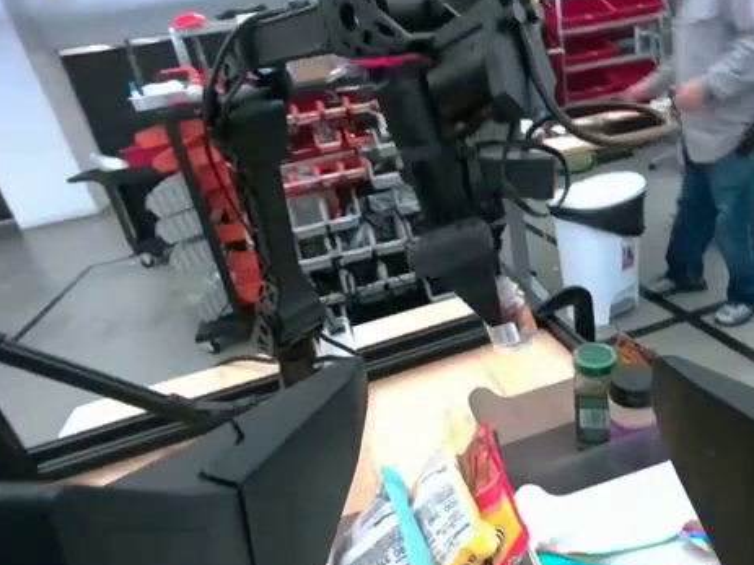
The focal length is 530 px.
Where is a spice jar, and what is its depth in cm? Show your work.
Location: (629, 391)
Opposite edges: (629, 365), (633, 433)
Size in the image = sqrt((633 - 629)**2 + (433 - 365)**2) = 68 px
True size ~ 6.2 cm
Distance from the camera = focal length * true size / size in the image = 530 * 6.2 / 68 = 48.3 cm
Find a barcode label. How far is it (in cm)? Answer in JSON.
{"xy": [593, 419], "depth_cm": 53.2}
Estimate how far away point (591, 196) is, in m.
2.235
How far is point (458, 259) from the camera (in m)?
0.357
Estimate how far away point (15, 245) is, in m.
5.093
